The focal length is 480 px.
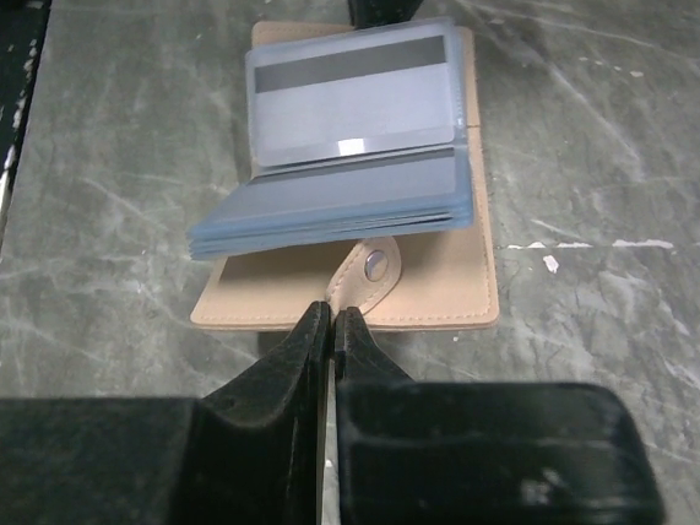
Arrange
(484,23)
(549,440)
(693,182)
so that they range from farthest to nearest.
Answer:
1. (484,23)
2. (693,182)
3. (549,440)

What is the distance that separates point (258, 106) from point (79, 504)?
0.205m

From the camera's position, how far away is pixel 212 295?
17.2 centimetres

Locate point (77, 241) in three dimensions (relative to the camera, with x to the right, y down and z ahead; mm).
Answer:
(-125, -10, 221)

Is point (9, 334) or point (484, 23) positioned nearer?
point (9, 334)

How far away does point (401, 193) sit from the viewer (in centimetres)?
14.9

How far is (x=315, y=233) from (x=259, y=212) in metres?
0.020

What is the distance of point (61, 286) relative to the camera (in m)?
0.215

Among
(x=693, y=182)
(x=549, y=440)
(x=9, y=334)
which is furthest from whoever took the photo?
(x=693, y=182)

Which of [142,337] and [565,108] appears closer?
[142,337]

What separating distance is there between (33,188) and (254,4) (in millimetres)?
151

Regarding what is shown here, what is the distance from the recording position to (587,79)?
0.261 meters

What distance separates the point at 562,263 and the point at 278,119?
0.147 m

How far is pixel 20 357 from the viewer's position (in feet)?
0.672

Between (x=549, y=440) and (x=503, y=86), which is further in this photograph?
(x=503, y=86)

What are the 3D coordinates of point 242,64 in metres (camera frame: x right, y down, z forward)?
(-0.057, -0.105, 0.255)

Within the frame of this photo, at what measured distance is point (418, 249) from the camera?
0.174 meters

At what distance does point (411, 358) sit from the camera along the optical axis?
211 millimetres

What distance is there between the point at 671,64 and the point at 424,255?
0.212 metres

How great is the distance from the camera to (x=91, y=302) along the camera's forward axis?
0.699ft

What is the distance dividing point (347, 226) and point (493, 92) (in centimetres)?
15.7

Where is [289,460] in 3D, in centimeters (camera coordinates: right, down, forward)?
(-0.6, 2.1, 5.2)

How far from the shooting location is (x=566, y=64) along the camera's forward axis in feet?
0.865
